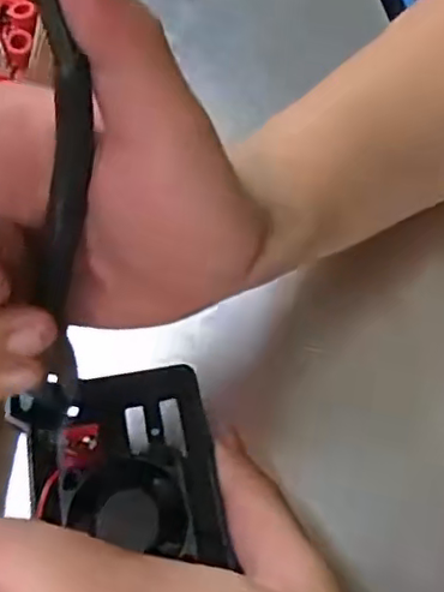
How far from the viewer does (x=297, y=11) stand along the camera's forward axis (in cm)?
38.1

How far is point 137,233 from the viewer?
197mm

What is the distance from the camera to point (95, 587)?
203 millimetres

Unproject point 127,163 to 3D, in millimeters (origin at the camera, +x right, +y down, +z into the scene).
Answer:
(-25, -35, 179)

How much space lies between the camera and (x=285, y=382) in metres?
0.348

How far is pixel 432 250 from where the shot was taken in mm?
338

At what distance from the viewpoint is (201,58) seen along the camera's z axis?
0.365 metres

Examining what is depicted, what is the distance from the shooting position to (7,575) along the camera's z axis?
0.211m

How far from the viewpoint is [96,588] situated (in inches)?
7.98

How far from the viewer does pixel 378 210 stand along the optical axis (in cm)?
27.3
